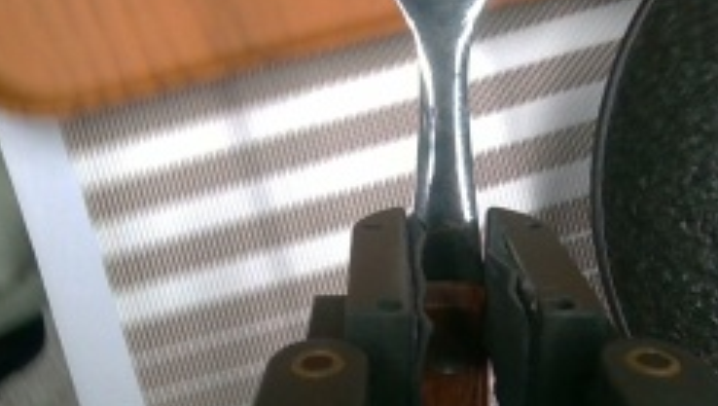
estimated depth of the fork at (442, 48): 0.108 m
farther of the spot at (173, 226) and the spot at (453, 331): the spot at (173, 226)
less depth (the spot at (91, 293) vs the spot at (553, 384)): the spot at (553, 384)
the spot at (299, 398) depth estimate: 0.065 m
the spot at (106, 150) camera distance: 0.204 m
the spot at (637, 165) z-depth: 0.184 m
